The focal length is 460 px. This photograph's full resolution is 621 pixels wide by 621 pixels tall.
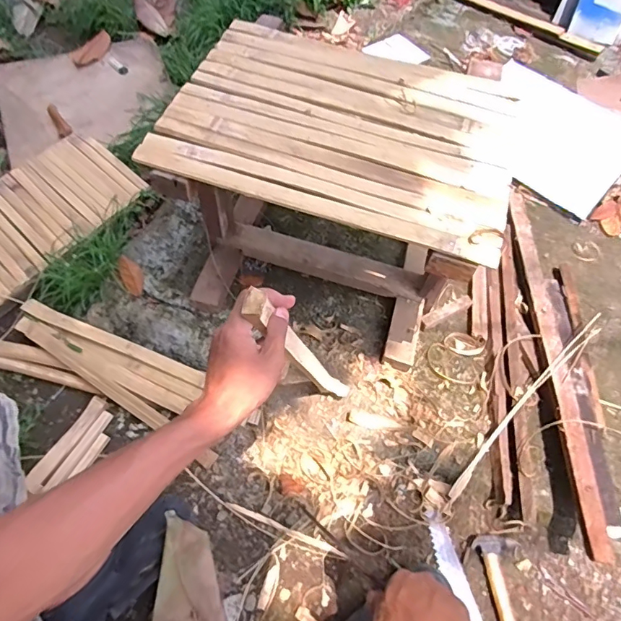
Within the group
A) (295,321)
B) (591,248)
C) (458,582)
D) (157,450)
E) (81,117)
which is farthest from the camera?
(81,117)

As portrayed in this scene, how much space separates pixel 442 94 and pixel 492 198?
20.6 centimetres

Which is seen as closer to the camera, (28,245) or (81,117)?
(28,245)

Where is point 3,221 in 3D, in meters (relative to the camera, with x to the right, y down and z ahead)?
(-0.685, -0.199, 1.026)

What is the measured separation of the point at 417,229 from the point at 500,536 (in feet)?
1.833

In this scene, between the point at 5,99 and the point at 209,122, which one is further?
the point at 5,99

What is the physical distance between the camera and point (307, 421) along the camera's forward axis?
0.858m

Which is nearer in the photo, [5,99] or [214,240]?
[214,240]

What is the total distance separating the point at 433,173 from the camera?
648 millimetres

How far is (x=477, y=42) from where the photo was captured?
1.435 m

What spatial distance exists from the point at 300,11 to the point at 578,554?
1.588 metres

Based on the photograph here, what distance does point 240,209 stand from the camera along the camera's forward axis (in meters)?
1.038

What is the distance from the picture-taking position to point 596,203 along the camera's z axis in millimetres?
1116

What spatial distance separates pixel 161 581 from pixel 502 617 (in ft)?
1.749

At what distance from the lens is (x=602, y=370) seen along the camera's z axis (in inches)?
36.22

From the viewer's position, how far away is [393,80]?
730 mm

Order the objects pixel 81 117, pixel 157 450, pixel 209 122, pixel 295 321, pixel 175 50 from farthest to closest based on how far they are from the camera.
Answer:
pixel 175 50, pixel 81 117, pixel 295 321, pixel 209 122, pixel 157 450

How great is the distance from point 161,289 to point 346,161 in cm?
50.0

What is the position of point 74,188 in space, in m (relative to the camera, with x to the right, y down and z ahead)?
(-0.550, -0.286, 1.074)

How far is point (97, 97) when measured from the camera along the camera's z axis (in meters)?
1.269

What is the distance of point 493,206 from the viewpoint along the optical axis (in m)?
0.628

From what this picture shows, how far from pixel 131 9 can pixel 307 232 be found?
1.017 metres

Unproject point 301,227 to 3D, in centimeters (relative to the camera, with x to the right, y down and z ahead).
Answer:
(-2.1, -19.5, 107.5)
